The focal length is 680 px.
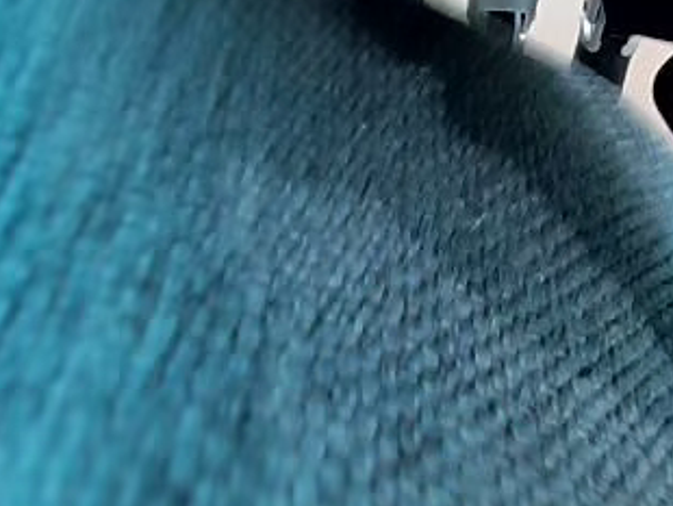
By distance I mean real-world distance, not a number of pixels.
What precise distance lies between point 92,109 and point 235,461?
0.050m

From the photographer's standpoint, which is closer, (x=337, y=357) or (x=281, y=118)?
(x=337, y=357)

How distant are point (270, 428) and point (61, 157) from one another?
0.135ft

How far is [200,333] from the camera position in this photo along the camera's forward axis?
0.078 metres

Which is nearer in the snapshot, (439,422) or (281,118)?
(439,422)

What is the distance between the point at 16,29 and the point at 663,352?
0.105m

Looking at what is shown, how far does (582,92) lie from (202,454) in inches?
4.50

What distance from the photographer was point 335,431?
0.077m

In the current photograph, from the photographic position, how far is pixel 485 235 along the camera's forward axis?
109 mm

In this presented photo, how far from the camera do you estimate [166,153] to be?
93 millimetres

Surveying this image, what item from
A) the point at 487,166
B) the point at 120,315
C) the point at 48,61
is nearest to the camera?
the point at 120,315

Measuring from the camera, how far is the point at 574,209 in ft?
0.396

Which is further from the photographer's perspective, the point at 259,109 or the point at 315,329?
the point at 259,109

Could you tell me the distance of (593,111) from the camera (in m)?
0.141

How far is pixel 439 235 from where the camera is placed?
0.344ft

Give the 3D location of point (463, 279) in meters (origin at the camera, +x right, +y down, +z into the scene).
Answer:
(0.019, 0.004, 0.100)

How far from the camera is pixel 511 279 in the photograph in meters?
0.104

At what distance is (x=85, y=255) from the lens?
0.080m

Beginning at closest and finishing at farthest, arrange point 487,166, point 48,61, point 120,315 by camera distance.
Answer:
point 120,315 → point 48,61 → point 487,166

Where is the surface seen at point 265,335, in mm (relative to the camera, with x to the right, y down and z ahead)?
(-8, 10, 81)

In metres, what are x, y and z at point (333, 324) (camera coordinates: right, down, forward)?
(0.000, 0.009, 0.086)

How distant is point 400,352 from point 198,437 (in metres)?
0.028

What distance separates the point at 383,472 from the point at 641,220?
3.08 inches
